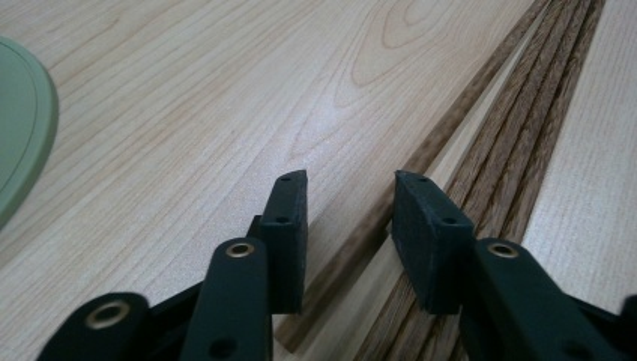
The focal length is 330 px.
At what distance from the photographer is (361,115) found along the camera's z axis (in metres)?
0.136

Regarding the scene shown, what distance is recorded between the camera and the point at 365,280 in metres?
0.102

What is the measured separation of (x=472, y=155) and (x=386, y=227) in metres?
0.045

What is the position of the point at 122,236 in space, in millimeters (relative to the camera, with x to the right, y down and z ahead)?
(-67, 20, 111)

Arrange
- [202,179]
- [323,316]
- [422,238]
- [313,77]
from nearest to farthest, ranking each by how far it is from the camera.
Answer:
[422,238]
[323,316]
[202,179]
[313,77]

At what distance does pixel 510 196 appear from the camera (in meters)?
0.114

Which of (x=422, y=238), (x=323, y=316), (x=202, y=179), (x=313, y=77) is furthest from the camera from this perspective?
(x=313, y=77)

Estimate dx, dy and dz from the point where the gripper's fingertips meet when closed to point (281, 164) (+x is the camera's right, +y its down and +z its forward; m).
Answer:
(-0.024, -0.013, 0.012)

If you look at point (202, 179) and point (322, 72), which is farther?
point (322, 72)

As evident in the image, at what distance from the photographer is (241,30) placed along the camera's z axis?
0.164 m

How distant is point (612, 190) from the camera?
11.8 cm

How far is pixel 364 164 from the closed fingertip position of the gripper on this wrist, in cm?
1.9

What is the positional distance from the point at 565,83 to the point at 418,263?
0.124 metres

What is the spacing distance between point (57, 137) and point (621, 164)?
8.76 inches

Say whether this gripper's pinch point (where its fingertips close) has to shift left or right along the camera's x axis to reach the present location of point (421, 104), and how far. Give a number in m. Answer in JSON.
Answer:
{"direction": "right", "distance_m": 0.034}

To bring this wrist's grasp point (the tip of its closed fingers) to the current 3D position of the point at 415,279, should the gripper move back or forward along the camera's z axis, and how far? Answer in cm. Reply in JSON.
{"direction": "back", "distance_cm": 3.3}

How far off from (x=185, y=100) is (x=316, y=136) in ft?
0.198

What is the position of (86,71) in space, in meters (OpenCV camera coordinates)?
(-0.108, -0.051, 0.150)

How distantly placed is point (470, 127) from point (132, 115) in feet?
0.463

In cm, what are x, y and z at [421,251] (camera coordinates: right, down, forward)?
(2.4, 1.7, 7.5)

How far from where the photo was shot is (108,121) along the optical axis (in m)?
0.136

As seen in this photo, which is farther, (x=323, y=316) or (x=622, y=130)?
(x=622, y=130)

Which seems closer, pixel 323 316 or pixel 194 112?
pixel 323 316

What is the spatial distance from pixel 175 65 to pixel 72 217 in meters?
0.079

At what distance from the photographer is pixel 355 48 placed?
0.513 feet

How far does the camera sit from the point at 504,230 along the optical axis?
0.356 feet

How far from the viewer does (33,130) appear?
129mm
